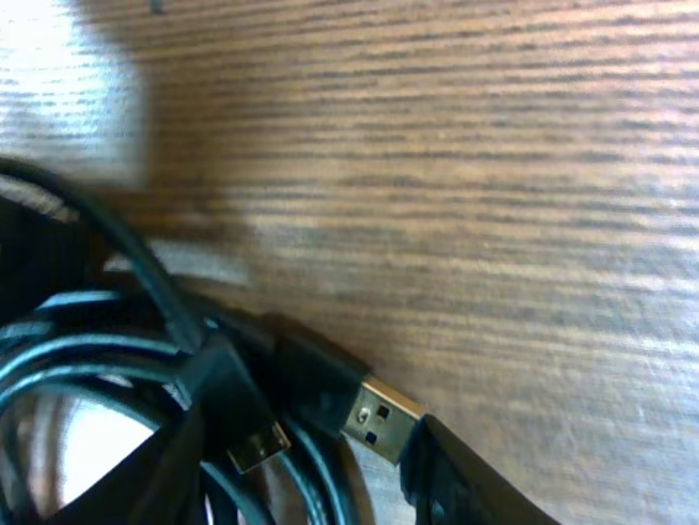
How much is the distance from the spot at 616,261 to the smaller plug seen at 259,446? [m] About 0.076 metres, straight-line.
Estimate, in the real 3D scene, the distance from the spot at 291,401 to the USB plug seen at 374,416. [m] It comes to 0.018 metres.
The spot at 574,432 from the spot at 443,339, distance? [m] roughly 0.029 metres
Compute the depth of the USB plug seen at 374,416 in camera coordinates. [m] Approximately 0.097 metres.
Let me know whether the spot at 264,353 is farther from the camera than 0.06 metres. Yes.
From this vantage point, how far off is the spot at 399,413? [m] The camera is 0.096 metres from the spot at 399,413.
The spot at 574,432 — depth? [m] I'd estimate 0.093 metres.
